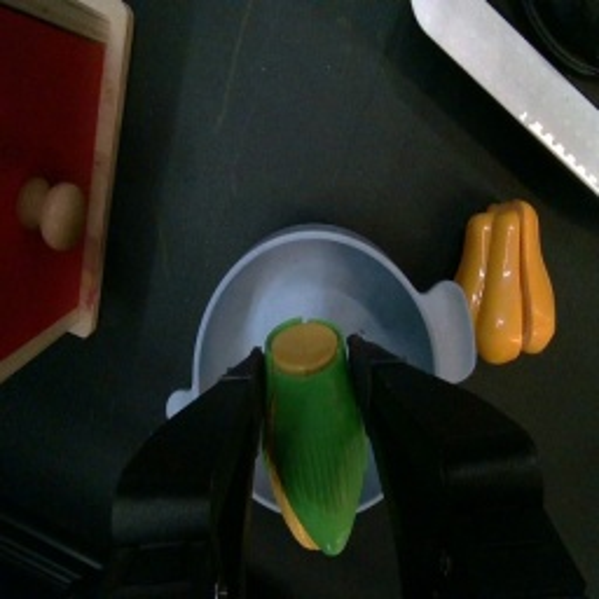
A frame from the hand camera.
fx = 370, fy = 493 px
Tell me the distance from the camera to the point at (50, 45). Roughly is fine. Use a full sentence. The distance from the camera to the point at (50, 45) is 15 cm.
What is the distance between the camera and the point at (401, 57)? Roughly is fine. Use a full sentence. The range from the camera to the point at (401, 57) is 18 cm.
Find the red wooden box and give the pixel. If it isn't there, say "unknown". (47, 190)
Locate a yellow pepper with one point. If it isn't there, say "unknown". (508, 279)
The light blue bowl near (230, 317) is how far from the camera? Roughly is fine. Use a full sentence. If it isn't there, say "unknown". From where the picture was taken, the light blue bowl near (230, 317) is about 20 cm away.
